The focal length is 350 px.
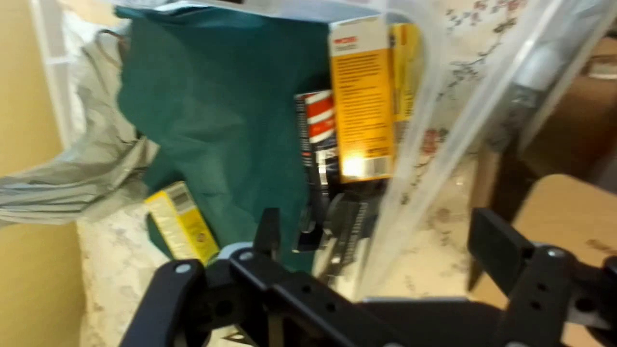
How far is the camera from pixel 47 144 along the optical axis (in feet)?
3.11

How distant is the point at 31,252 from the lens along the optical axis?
1037 mm

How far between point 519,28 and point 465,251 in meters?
0.30

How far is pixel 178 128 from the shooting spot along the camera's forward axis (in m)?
0.29

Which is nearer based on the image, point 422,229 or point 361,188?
point 361,188

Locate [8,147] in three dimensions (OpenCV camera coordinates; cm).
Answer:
(-74.6, -6.9, 87.5)

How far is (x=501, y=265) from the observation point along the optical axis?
0.446 ft

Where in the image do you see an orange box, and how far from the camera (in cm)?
(364, 103), 30.2 cm

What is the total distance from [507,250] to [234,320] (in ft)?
0.33

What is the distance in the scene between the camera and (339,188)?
0.32 meters

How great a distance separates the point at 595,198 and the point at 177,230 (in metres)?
0.36

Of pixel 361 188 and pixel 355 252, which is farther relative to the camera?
pixel 355 252

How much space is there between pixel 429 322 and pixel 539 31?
1.291ft

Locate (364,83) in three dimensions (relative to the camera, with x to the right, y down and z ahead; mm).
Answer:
(46, -78, 299)

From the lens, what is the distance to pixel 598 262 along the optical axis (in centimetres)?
21.8

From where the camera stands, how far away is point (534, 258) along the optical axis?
0.372ft

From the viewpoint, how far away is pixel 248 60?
0.29 meters

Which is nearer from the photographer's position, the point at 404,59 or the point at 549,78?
the point at 404,59
